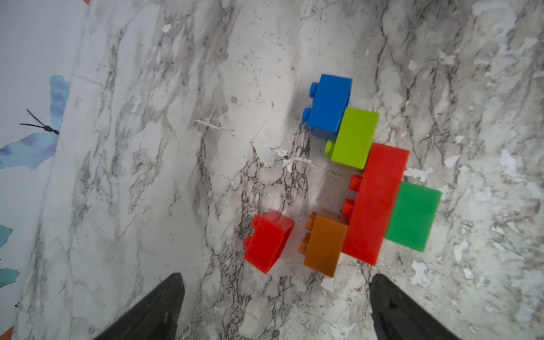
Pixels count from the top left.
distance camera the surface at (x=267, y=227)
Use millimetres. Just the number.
128
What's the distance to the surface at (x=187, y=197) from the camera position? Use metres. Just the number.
0.192
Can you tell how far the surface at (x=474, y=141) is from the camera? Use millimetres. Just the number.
123
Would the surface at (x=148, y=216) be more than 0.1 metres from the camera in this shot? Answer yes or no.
Yes.
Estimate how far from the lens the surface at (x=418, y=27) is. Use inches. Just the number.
5.3
